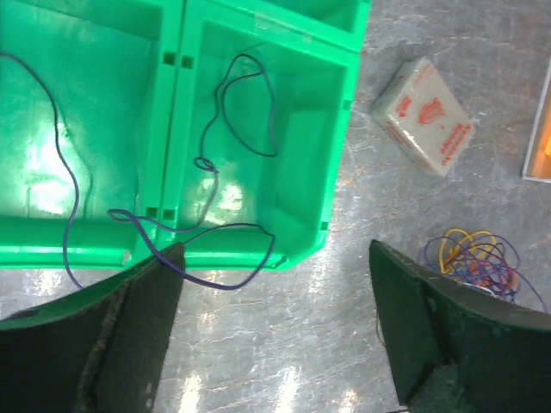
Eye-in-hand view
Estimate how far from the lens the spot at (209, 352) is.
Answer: Approx. 32.6 cm.
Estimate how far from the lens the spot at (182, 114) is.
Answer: Approx. 19.3 cm.
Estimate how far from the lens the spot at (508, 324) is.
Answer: Approx. 6.1 cm.
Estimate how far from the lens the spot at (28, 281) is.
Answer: Approx. 24.9 cm.
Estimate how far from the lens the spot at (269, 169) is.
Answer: Approx. 30.5 cm.
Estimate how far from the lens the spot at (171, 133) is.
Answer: Approx. 19.4 cm.
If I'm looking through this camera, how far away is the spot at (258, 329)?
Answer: Approx. 34.3 cm.
